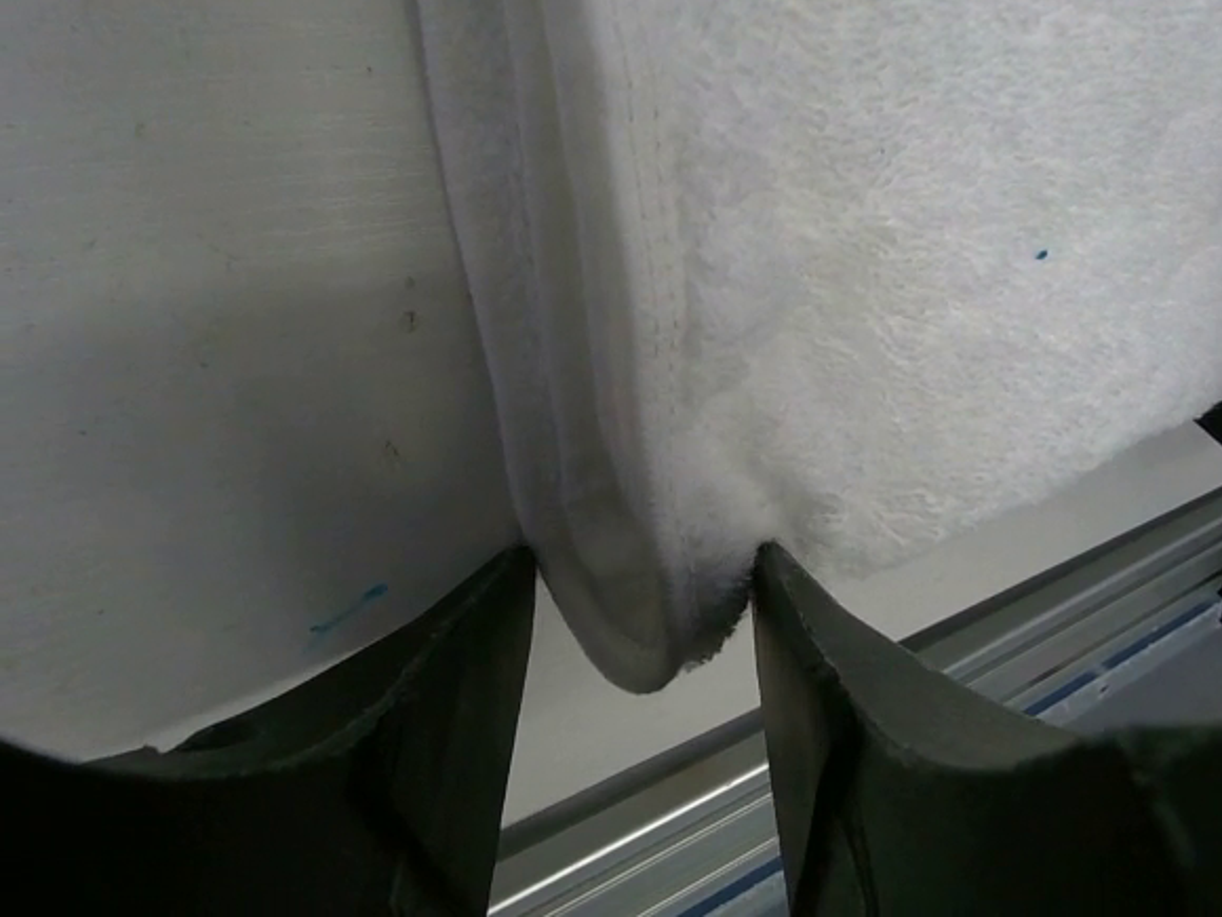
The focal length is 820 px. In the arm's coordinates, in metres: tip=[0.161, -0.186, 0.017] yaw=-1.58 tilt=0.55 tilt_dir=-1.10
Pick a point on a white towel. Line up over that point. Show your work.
White towel: pixel (869, 216)
Spot straight below the gripper: (642, 553)
Gap right in the picture ≈ 0.046 m
Gap up in the picture ≈ 0.054 m
Picture right, in the arm's axes = (cos(yaw), sin(yaw)) = (cos(-1.58), sin(-1.58)) = (-0.009, -1.000)
Picture up, in the arm's axes = (-sin(yaw), cos(yaw)) = (1.000, -0.009)
Move = gap right × picture right + gap up × picture up = 0.046 × (-0.009, -1.000) + 0.054 × (1.000, -0.009) = (0.054, -0.046) m
New position = tip + move = (0.161, -0.186) + (0.054, -0.046) = (0.215, -0.232) m
Distance to move = √(0.054² + (-0.046)²) = 0.071 m
Lined up already (within 0.02 m)? 0.071 ≥ 0.02, so no
